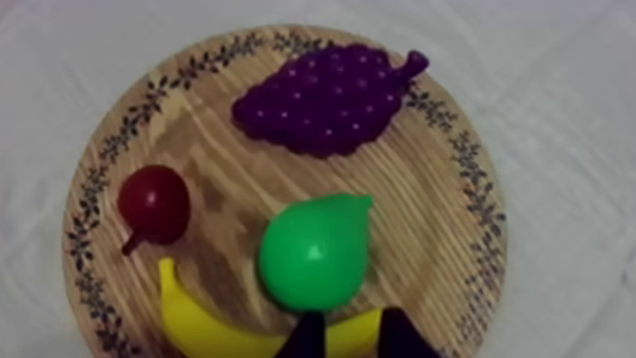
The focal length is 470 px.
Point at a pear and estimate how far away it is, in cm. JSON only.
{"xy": [314, 246], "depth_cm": 26.9}
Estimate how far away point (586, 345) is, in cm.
32.6
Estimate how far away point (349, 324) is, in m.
0.292
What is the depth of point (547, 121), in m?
0.372
